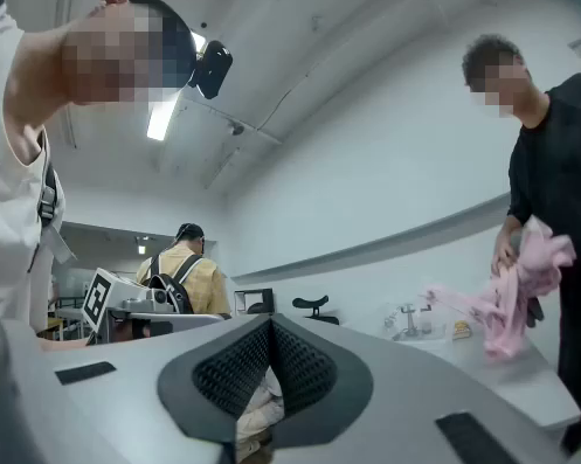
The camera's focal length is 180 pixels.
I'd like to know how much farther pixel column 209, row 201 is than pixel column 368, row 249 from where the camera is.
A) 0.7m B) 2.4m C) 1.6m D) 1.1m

C)

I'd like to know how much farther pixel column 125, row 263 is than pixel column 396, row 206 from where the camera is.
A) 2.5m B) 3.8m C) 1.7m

C)

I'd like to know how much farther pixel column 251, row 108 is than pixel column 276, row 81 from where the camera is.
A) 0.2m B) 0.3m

B)

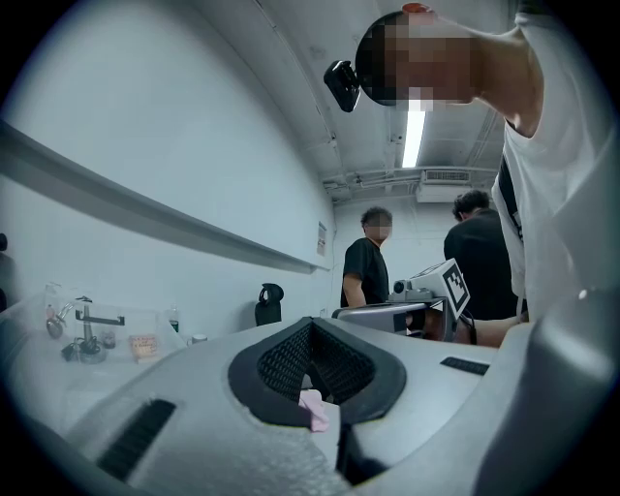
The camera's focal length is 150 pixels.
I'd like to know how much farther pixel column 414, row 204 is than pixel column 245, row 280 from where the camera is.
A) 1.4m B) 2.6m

A)

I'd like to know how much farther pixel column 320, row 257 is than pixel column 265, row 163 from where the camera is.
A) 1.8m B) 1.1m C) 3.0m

B)

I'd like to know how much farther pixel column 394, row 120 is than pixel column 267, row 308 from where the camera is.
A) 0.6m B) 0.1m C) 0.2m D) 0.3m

D)

